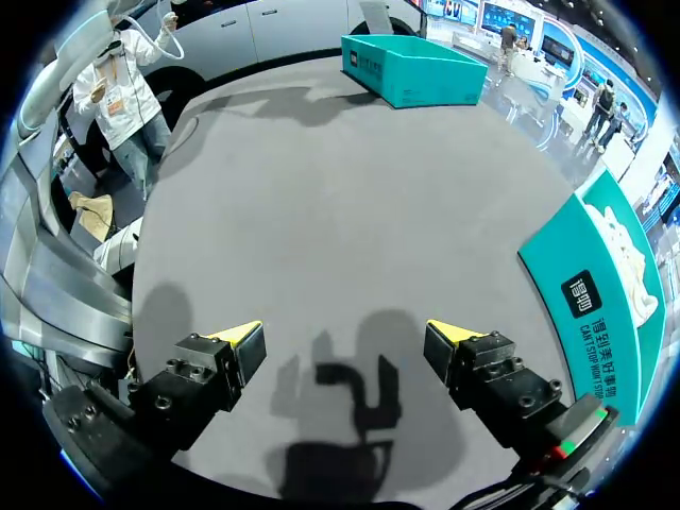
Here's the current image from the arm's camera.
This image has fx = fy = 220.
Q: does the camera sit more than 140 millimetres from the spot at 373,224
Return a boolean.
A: True
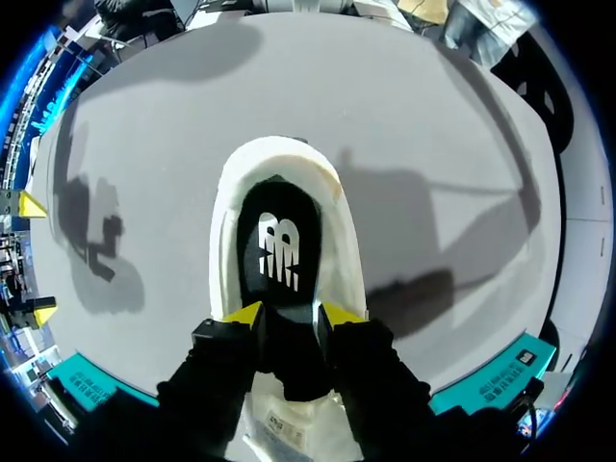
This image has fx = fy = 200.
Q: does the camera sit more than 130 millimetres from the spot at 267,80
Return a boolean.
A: True
